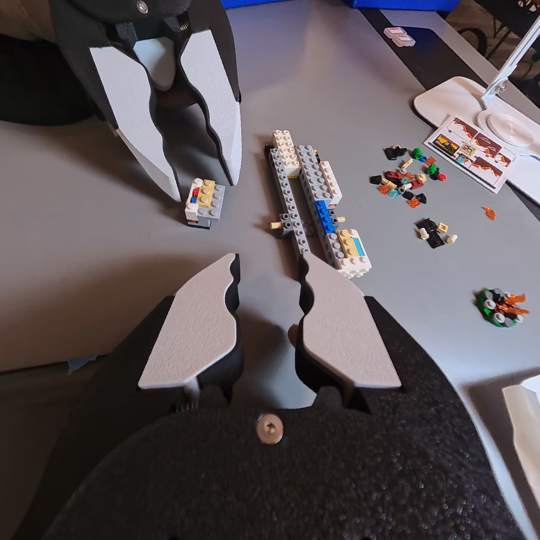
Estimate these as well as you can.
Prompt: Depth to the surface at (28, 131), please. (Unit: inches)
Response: Somewhere near 7.4 in.

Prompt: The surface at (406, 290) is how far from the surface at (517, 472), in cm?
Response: roughly 12.8 cm

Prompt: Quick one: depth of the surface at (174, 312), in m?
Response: Somewhere near 0.086 m.

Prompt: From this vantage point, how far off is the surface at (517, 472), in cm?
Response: The camera is 14.4 cm from the surface at (517, 472).

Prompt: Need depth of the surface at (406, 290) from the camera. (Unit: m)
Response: It's roughly 0.186 m from the lens.

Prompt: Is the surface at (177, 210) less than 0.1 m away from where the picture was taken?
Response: nope

